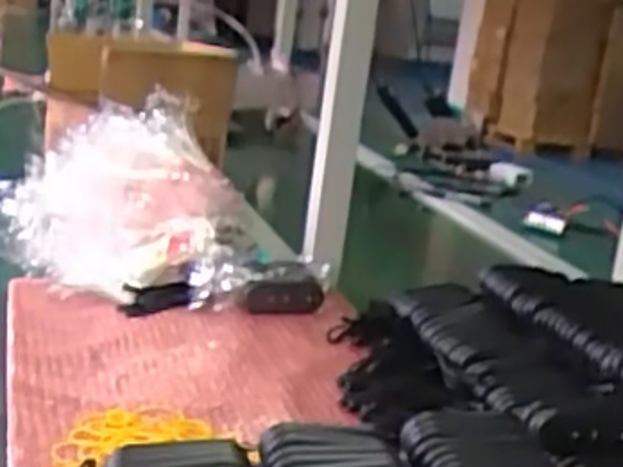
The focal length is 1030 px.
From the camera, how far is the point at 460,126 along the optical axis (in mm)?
2466

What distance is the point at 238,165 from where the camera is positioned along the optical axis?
270.0cm

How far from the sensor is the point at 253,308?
116.7 cm

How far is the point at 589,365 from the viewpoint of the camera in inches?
40.55

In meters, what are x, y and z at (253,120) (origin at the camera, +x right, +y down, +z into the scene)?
(-0.152, -0.295, 2.676)

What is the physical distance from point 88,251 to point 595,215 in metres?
0.985

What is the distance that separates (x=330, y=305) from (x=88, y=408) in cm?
36.8

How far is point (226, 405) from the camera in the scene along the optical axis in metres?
0.908

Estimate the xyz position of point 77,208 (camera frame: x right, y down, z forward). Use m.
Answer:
(-0.282, -0.030, 1.226)

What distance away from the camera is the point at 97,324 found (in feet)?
3.560

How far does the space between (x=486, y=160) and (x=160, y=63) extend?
1132 mm

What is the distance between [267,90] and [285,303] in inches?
61.22

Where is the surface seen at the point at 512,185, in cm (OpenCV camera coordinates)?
(45.3, -10.9, 233.9)

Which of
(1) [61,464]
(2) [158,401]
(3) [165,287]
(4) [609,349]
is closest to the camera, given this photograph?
(1) [61,464]

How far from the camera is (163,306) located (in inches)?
45.52

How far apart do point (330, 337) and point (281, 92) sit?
1633mm

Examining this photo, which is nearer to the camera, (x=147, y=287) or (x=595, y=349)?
(x=595, y=349)

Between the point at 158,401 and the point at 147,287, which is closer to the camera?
the point at 158,401

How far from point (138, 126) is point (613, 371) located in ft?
2.153

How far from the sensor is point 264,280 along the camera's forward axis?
1167 millimetres

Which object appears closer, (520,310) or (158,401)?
(158,401)

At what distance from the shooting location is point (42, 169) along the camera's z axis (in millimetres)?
1289

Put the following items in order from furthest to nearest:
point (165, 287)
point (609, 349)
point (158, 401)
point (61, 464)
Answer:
point (165, 287) → point (609, 349) → point (158, 401) → point (61, 464)
